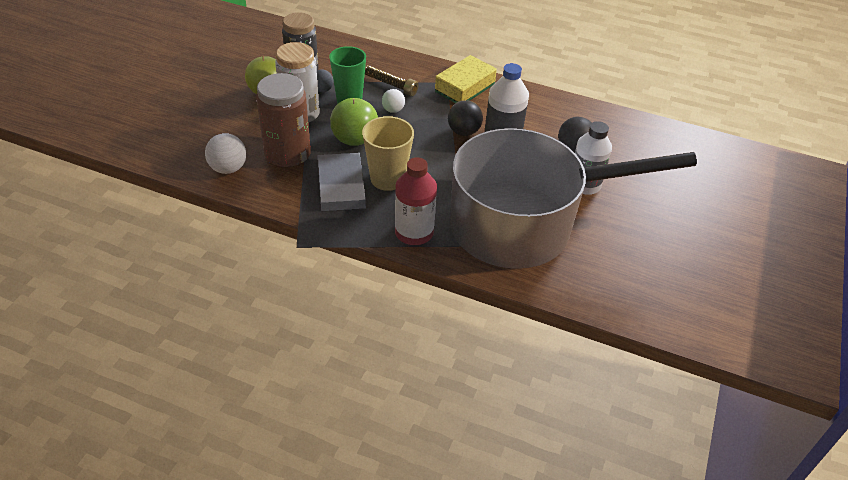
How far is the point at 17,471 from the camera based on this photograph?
1.666m

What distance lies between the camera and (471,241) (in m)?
1.167

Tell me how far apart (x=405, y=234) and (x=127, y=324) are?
1078mm

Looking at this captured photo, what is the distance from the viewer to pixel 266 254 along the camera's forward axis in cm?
213.5

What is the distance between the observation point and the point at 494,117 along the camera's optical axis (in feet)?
4.272

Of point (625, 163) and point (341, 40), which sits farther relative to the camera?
point (341, 40)

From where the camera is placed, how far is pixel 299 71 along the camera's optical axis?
1.309m

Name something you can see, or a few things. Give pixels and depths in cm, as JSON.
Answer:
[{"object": "pot", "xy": [527, 188], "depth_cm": 129.3}, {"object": "jar", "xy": [283, 119], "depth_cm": 123.1}]

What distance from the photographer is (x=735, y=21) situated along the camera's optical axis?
312.1cm

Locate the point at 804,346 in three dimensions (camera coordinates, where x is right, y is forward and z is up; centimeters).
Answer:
(54.1, 109.1, -15.2)

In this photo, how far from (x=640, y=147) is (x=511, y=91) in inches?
11.26

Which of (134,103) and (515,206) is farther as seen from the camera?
(134,103)

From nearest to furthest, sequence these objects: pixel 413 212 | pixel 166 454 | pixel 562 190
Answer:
pixel 413 212 < pixel 562 190 < pixel 166 454

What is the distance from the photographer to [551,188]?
126.7cm

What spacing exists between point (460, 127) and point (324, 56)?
37.3cm

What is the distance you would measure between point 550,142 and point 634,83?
1.718m

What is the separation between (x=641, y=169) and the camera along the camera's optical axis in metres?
1.155

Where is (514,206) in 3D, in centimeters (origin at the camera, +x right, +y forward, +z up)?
(14.9, 126.1, 5.5)
